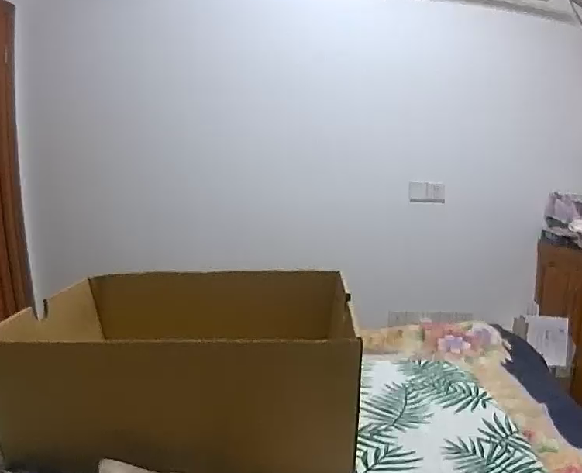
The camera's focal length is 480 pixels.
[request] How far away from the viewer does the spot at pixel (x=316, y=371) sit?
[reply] Looks like 0.30 metres.
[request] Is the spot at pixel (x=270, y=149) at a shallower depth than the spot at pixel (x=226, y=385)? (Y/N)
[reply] N.
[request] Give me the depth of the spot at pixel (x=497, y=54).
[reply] The camera is 2.08 metres from the spot at pixel (x=497, y=54).
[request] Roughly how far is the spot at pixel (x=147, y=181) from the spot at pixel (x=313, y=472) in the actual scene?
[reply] Roughly 2.05 metres.
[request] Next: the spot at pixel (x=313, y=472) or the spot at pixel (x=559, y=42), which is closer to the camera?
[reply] I'd say the spot at pixel (x=313, y=472).
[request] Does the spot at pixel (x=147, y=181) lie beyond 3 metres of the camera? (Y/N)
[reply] N.
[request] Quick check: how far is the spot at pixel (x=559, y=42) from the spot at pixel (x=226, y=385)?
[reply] They're about 2.53 metres apart.
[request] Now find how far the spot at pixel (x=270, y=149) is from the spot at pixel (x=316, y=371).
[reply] Estimated: 1.93 metres.
